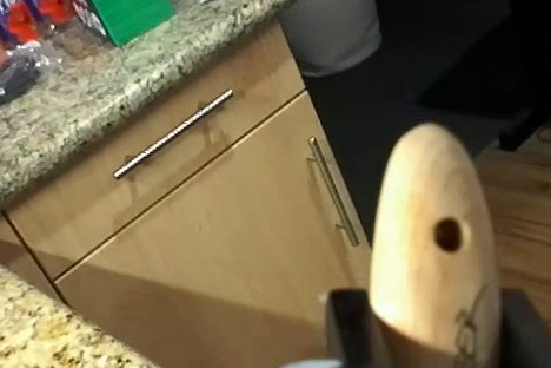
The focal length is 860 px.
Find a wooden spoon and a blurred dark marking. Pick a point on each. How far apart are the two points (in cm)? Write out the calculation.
Wooden spoon: at (432, 222), depth ~ 15.0 cm
Blurred dark marking: at (470, 365), depth ~ 15.1 cm
Offset in the image plane ~ 2.6 cm
Depth offset = 15.1 - 15.0 = 0.1 cm
Total distance = sqrt(offset in the image plane**2 + depth offset**2) = sqrt(2.6**2 + 0.1**2) = 2.6 cm
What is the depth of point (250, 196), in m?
1.23
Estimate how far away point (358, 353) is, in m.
0.14
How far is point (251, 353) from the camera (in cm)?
131.8
